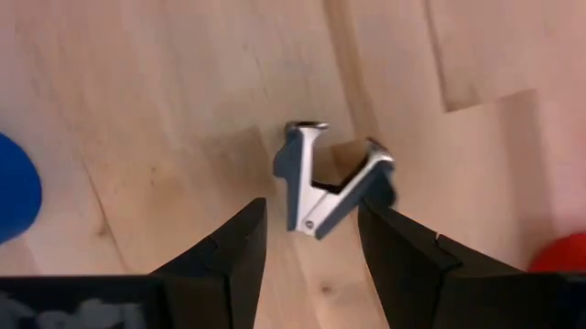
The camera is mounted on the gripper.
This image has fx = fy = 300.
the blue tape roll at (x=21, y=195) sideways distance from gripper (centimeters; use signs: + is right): -13.8
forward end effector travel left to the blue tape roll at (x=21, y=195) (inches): 1.1
